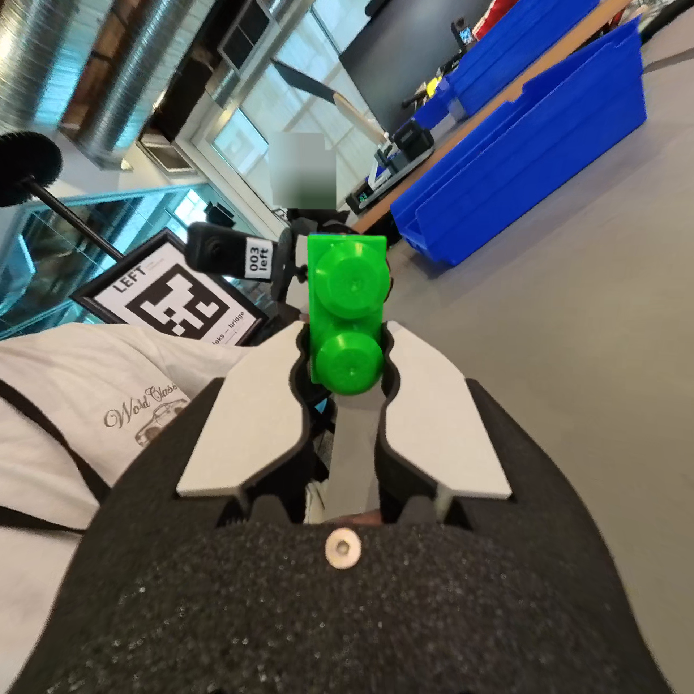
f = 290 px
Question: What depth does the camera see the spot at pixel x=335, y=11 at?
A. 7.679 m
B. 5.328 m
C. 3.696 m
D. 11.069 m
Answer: C.

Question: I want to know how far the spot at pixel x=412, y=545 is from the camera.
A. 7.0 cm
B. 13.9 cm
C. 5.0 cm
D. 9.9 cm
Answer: C.

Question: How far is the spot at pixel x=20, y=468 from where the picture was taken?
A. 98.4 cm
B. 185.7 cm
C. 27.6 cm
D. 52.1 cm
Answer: C.

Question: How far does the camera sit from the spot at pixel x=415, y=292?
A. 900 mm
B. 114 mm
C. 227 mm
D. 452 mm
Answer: D.

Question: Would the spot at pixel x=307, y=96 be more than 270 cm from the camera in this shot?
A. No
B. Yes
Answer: B.

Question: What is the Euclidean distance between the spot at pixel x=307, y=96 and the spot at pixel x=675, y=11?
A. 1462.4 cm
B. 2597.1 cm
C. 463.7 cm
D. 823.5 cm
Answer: C.

